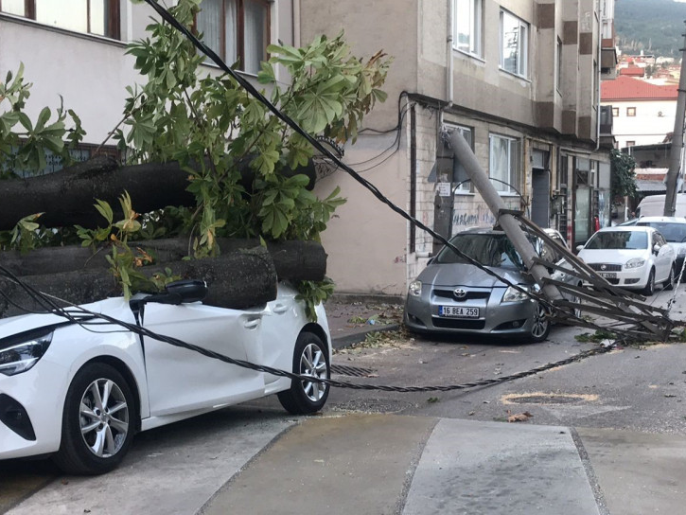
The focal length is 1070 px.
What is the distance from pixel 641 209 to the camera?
167ft

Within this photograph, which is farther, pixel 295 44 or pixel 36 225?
pixel 295 44

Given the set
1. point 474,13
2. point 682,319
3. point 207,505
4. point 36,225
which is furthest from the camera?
point 474,13

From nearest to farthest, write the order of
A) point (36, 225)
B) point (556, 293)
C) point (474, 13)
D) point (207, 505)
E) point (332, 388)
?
point (207, 505) < point (36, 225) < point (332, 388) < point (556, 293) < point (474, 13)

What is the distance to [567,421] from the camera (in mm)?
8741

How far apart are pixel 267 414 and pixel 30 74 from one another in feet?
21.5

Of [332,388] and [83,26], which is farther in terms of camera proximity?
[83,26]

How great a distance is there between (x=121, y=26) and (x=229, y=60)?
3.51m

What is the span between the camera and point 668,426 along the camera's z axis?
8636 millimetres

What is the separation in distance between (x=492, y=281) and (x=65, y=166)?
7628 millimetres

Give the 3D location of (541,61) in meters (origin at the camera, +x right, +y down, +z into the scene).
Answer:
(5.16, -5.09, 27.79)

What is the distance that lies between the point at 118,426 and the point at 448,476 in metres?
2.09

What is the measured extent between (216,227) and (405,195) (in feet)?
38.1

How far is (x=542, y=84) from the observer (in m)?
27.8

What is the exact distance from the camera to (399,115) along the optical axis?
1955cm

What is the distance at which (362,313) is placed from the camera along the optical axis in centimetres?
1798

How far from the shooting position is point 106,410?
6647 mm

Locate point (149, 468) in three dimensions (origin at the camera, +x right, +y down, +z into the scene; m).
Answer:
(-1.23, 1.34, 6.85)

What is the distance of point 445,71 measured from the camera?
68.6 ft

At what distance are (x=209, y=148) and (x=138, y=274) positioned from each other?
1.20 m

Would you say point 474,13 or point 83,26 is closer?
point 83,26

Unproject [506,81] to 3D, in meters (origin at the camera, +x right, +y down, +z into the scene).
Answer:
(3.83, -4.11, 25.10)

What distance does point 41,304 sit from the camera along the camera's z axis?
6.93 m
